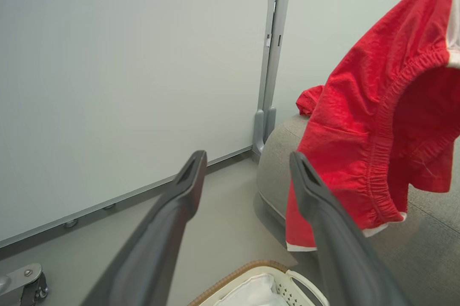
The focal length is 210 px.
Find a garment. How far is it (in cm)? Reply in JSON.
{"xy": [403, 147], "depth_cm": 21.0}
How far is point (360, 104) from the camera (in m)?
0.192
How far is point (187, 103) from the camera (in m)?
0.603
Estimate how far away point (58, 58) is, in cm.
38.0
